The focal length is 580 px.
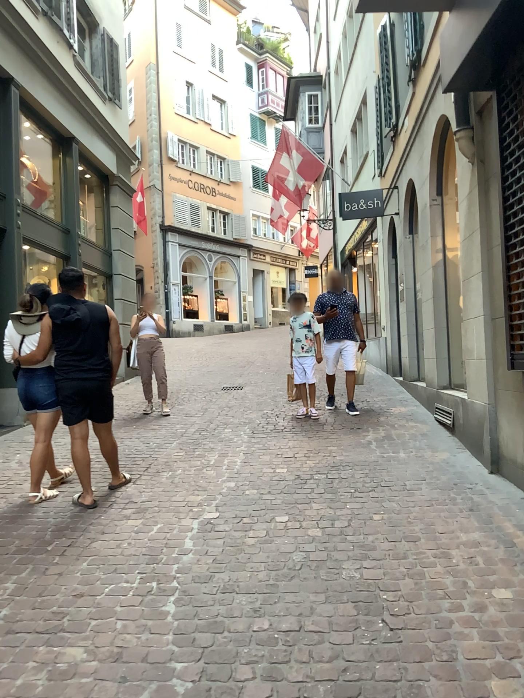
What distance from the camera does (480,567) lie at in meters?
2.74

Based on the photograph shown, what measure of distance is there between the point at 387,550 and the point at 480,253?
2362 mm

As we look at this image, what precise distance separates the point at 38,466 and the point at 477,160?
389 cm

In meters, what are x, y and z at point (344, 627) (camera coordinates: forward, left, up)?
(2.32, -0.33, -1.14)

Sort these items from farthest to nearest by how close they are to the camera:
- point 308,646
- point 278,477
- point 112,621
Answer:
point 278,477 → point 112,621 → point 308,646

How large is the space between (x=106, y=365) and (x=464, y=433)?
114 inches

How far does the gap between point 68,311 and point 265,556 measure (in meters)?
2.12

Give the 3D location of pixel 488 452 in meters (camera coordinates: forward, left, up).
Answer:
(4.28, -1.68, -0.82)

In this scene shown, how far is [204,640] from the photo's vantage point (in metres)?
2.27

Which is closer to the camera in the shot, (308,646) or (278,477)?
(308,646)

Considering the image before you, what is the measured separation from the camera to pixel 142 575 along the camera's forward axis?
9.36 feet

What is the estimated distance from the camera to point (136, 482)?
438 cm

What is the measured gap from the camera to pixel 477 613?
2359 mm

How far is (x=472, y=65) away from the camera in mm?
3734

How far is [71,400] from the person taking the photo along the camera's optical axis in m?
4.03

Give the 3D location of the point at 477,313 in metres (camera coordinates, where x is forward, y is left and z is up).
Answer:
(4.35, -1.62, 0.21)

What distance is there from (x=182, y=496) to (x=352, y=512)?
1.20 m

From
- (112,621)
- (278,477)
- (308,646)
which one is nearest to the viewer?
(308,646)

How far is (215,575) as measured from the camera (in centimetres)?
281

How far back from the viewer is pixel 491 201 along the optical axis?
413 cm

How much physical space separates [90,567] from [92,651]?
0.77 m

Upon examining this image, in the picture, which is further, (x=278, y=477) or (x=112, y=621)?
(x=278, y=477)
